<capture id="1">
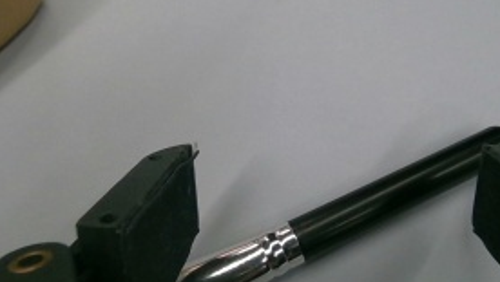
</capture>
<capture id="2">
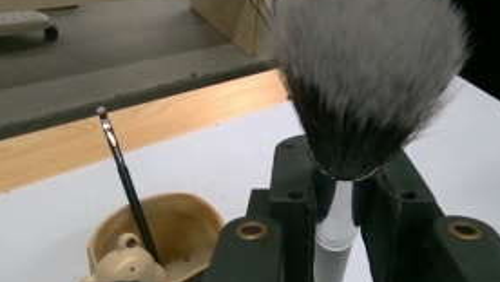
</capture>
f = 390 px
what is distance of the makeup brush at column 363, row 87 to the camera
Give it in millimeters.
61
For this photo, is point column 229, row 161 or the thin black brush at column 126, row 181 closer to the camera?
thin black brush at column 126, row 181
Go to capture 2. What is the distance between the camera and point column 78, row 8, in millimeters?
2033
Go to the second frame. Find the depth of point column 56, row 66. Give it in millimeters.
1632
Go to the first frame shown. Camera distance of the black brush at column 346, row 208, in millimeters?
108
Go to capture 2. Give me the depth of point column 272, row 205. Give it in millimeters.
78
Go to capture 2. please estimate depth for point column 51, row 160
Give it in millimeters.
414
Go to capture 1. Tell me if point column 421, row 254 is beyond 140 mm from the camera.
Nope
